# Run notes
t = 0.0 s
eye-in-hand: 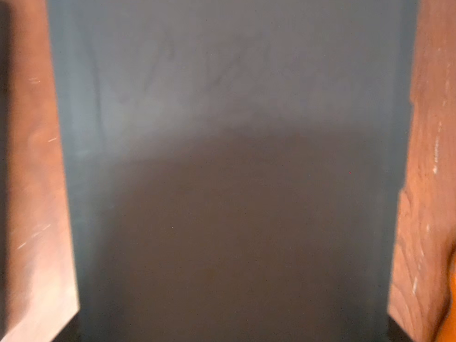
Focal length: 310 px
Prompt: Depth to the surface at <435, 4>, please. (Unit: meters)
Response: 0.180

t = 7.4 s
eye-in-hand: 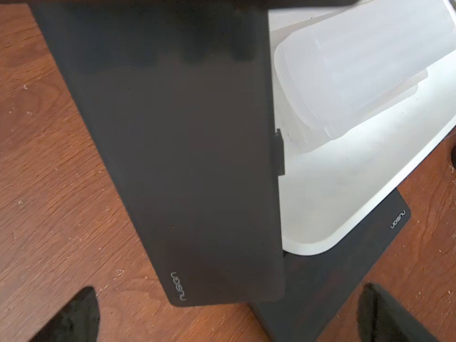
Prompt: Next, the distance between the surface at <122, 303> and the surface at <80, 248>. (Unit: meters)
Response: 0.052

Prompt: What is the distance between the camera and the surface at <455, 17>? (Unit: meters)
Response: 0.334

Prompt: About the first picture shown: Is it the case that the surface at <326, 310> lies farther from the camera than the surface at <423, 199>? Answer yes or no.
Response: no

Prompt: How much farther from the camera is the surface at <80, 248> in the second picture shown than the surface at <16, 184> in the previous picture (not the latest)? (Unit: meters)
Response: 0.066

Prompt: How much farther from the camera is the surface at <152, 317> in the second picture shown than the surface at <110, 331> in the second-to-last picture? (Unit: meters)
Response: 0.198

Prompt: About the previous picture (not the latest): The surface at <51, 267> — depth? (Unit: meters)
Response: 0.197

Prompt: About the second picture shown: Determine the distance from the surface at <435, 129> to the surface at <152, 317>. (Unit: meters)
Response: 0.320

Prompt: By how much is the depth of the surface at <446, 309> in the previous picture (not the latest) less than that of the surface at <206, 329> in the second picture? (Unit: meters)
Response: 0.062

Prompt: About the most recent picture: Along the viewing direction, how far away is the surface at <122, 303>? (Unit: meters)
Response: 0.258

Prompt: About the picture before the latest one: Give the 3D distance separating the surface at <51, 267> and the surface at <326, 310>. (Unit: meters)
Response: 0.183

